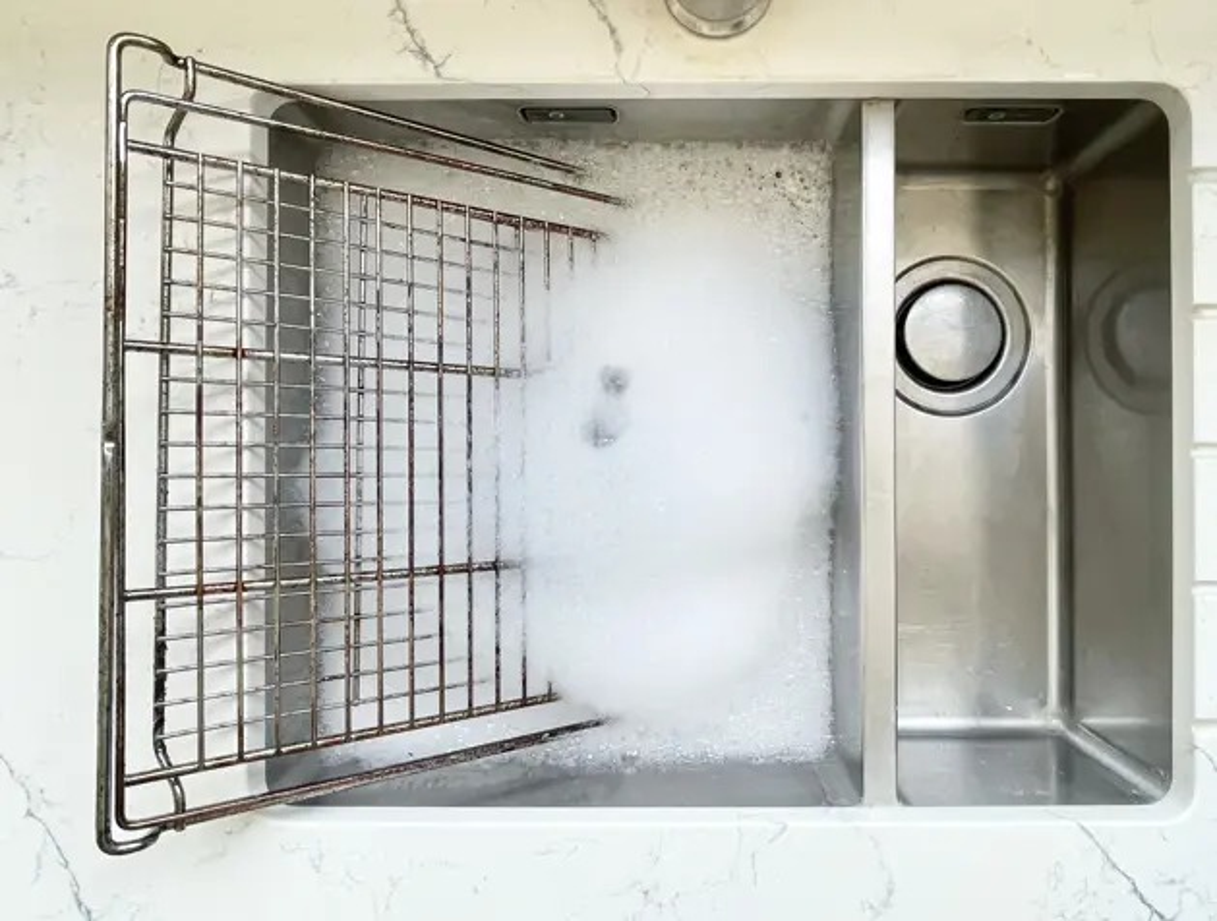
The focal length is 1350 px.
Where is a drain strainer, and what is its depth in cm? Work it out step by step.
Position in the image: (956, 337)
Edges: (956, 260), (958, 415)
Apparent size = √((958 − 956)² + (415 − 260)²) = 155 px
Real size ≈ 11.0 cm
Depth = focal length × real size / apparent size = 1350 × 11.0 / 155 = 95.8 cm
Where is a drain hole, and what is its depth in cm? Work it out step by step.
Position in the image: (949, 335)
Edges: (918, 382), (981, 291)
Apparent size = √((981 − 918)² + (382 − 291)²) = 111 px
Real size ≈ 7.9 cm
Depth = focal length × real size / apparent size = 1350 × 7.9 / 111 = 96.1 cm
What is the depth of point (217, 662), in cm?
75.4
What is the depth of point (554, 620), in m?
0.893
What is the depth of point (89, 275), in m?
0.777
